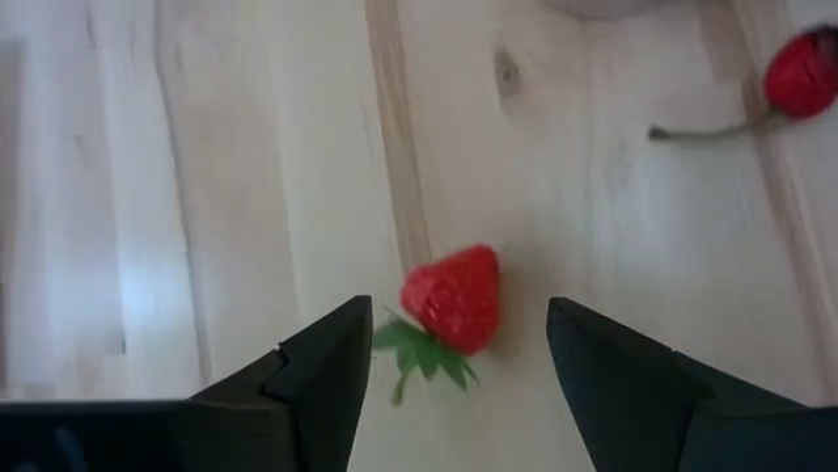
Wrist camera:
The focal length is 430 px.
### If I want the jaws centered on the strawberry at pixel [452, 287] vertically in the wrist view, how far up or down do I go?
up: 1 mm

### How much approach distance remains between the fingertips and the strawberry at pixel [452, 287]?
13 mm

